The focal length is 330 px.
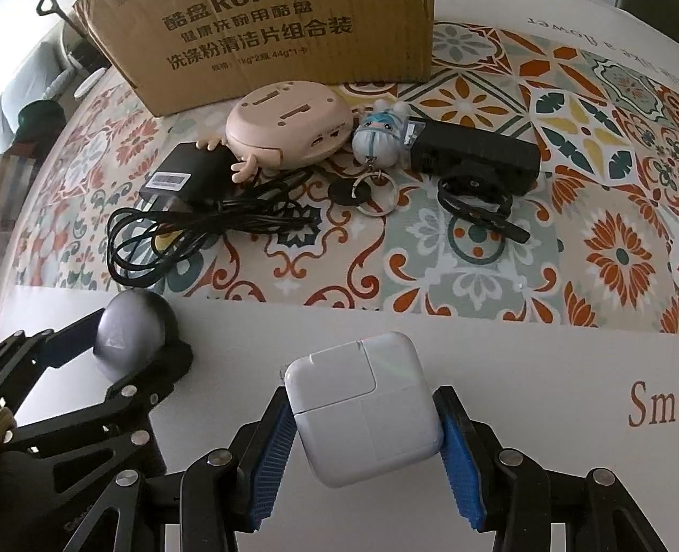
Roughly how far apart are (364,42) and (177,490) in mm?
235

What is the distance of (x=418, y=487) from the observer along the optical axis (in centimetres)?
11.7

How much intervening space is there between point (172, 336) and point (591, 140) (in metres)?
0.285

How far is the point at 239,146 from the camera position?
0.156 m

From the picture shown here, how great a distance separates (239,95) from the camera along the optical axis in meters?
0.222

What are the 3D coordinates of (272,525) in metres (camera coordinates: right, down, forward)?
(-0.035, 0.115, 0.120)

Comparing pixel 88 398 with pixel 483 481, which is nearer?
pixel 483 481

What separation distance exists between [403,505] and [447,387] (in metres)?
0.062

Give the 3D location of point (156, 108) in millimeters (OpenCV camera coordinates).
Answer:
(-157, -147, 225)

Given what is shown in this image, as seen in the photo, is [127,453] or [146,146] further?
[146,146]

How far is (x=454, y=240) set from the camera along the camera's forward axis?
0.504 ft

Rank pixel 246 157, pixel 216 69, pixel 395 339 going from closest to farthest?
pixel 395 339
pixel 246 157
pixel 216 69

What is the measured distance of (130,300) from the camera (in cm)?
14.7

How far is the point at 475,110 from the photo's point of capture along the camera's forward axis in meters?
0.185

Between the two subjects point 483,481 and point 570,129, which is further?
point 570,129

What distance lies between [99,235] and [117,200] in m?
0.032

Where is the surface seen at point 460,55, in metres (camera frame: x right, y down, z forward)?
(0.092, -0.183, 0.211)

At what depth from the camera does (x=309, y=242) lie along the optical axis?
0.168m

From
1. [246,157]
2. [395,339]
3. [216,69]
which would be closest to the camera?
[395,339]

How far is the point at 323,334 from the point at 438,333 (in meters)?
0.052

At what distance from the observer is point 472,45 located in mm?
216

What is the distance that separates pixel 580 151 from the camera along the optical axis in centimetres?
16.2

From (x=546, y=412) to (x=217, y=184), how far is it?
19.8cm
